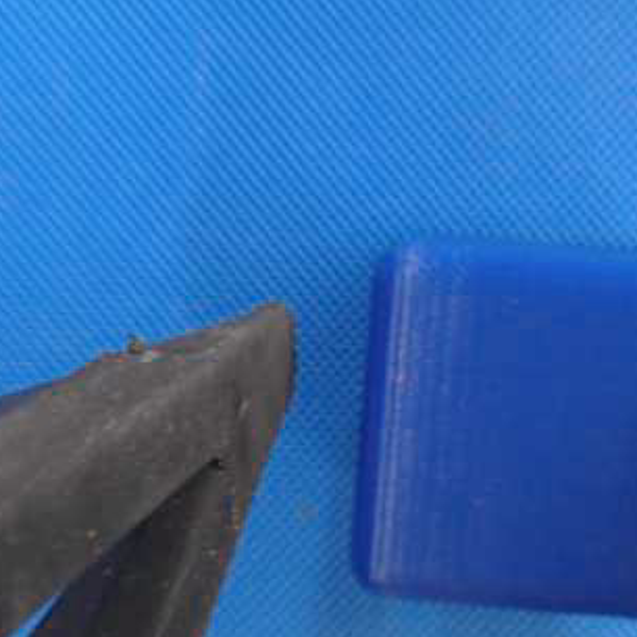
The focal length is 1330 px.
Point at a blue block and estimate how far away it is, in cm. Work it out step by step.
Position in the image: (529, 419)
Opposite edges: (516, 609), (546, 246)
Apparent size = √((546 − 516)² + (609 − 246)²) = 364 px
Physical size ≈ 3.8 cm
Depth = focal length × physical size / apparent size = 1330 × 3.8 / 364 = 13.9 cm
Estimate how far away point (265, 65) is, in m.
0.172
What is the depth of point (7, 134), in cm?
17.2
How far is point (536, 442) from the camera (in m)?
0.136
